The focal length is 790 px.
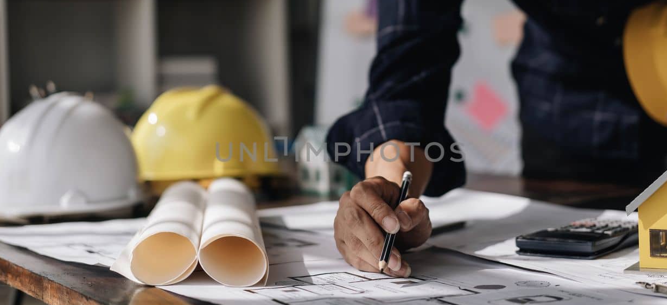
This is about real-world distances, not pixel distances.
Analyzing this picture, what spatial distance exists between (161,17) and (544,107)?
2.12m

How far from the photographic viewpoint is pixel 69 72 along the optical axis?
3119 mm

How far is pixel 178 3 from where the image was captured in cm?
329

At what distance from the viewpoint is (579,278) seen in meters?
0.63

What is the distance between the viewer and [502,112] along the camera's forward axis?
2439 mm

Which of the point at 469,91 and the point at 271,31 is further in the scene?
the point at 271,31

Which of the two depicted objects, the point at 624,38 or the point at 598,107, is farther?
the point at 598,107

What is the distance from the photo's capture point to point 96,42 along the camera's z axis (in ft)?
10.4

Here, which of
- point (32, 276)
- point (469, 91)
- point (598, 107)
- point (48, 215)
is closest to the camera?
point (32, 276)

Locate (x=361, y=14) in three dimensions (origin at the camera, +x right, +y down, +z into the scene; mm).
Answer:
(106, -517, 2939)

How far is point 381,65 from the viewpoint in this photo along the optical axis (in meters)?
1.05

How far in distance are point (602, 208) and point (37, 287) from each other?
68cm

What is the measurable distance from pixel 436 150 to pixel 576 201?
25cm

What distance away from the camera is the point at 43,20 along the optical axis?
3062mm

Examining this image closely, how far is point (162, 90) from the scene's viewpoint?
2.93 meters

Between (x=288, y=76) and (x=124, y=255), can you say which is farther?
(x=288, y=76)

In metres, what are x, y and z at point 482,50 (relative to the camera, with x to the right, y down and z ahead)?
(0.47, -0.32, 2.49)

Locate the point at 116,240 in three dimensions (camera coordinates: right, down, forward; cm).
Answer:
(-25, 10, 89)

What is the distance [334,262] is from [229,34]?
2.72m

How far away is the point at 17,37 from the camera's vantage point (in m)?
3.01

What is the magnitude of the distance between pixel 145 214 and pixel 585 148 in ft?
2.75

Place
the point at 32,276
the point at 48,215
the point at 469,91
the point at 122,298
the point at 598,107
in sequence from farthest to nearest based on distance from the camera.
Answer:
the point at 469,91 > the point at 598,107 > the point at 48,215 > the point at 32,276 > the point at 122,298

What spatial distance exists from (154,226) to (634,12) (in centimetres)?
85
